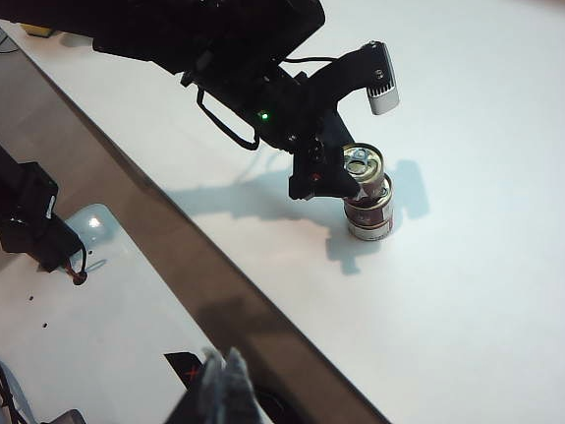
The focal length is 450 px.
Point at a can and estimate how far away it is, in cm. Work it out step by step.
Location: (363, 158)
Edge pixels: (361, 144), (367, 197)
Size in the image = sqrt((367 - 361)^2 + (197 - 144)^2) = 53 px
Actual size ≈ 5.4 cm
Distance from the camera = focal length * actual size / size in the image = 450 * 5.4 / 53 = 45.8 cm
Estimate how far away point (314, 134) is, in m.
0.398
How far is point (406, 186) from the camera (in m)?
0.551
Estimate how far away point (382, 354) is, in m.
0.450
